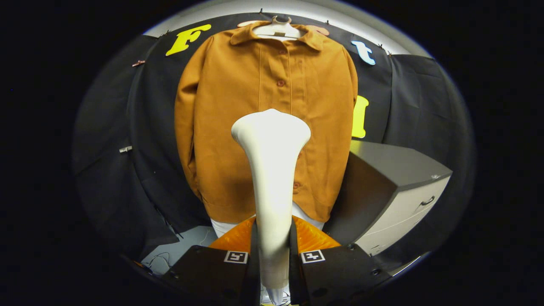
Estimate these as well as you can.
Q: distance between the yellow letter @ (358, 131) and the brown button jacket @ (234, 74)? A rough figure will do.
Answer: 800 millimeters
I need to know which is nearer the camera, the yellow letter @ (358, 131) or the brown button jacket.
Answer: The brown button jacket
